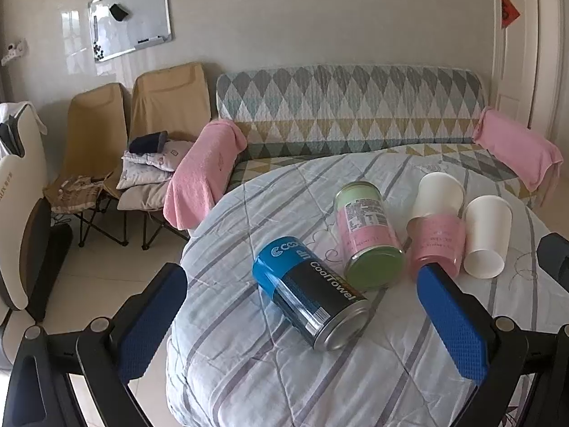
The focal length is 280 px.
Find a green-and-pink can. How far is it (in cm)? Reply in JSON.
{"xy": [372, 251], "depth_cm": 25.5}
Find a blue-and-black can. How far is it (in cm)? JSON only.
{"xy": [327, 310], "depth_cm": 20.4}
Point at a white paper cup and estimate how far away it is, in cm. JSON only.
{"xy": [488, 216], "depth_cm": 27.7}
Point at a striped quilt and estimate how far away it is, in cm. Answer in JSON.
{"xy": [365, 408], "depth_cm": 16.7}
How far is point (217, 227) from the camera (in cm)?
39.1
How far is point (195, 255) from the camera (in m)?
0.34
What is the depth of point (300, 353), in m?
0.22
